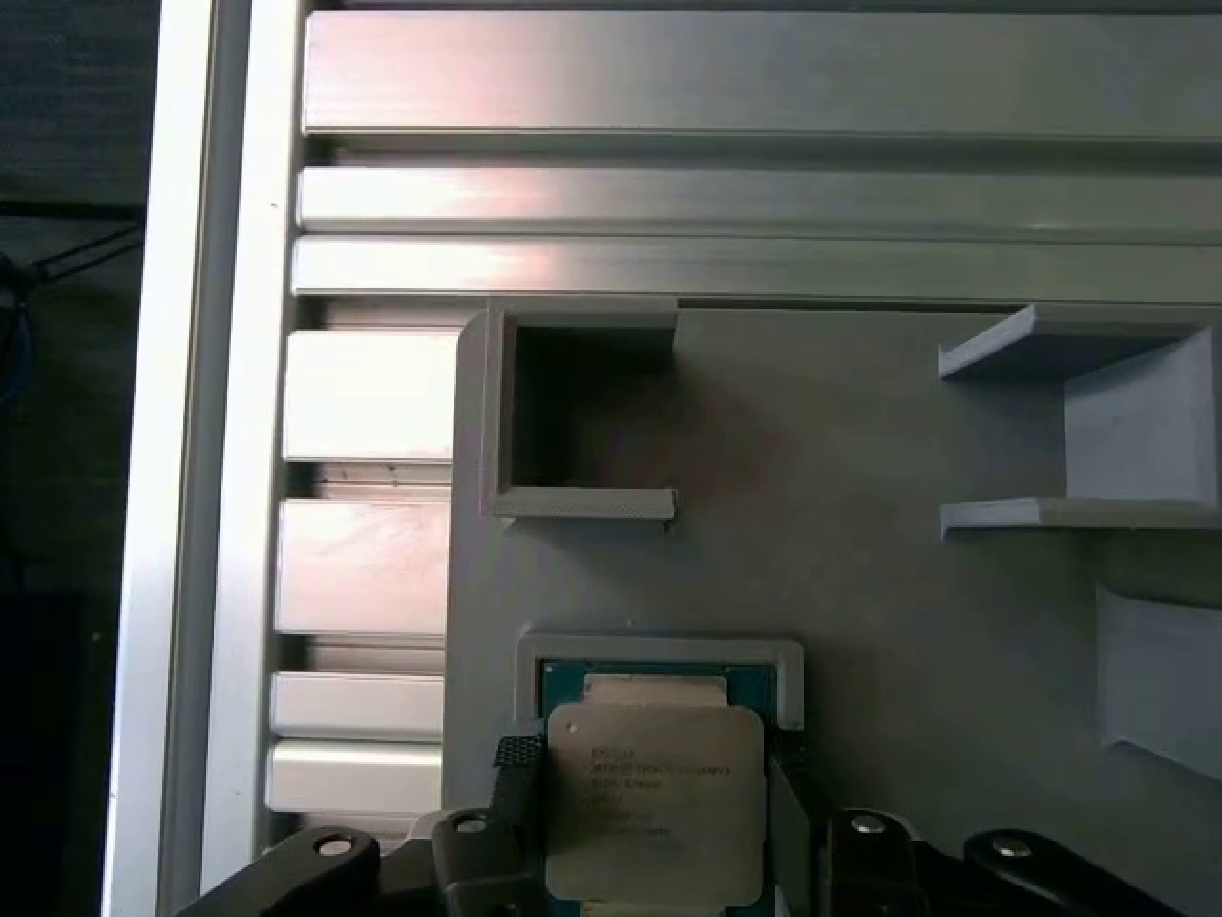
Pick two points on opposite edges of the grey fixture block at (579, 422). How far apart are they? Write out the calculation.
True size ≈ 3.8 cm
Endpoints: (579, 298), (579, 516)
Size in pixels = 516 - 298 = 218 px
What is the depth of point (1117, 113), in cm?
17.7
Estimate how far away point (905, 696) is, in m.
0.162
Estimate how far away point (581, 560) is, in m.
0.166
